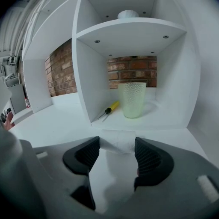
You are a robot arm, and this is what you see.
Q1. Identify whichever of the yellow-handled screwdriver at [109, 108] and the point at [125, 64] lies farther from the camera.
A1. The point at [125, 64].

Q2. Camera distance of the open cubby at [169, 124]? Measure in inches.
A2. 5 in.

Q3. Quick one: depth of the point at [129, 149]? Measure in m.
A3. 0.08 m.

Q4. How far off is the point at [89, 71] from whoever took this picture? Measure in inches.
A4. 7 in.

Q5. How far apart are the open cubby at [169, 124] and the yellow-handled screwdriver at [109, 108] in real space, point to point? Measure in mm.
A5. 197 mm.

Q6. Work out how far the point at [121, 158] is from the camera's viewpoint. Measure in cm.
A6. 10 cm.

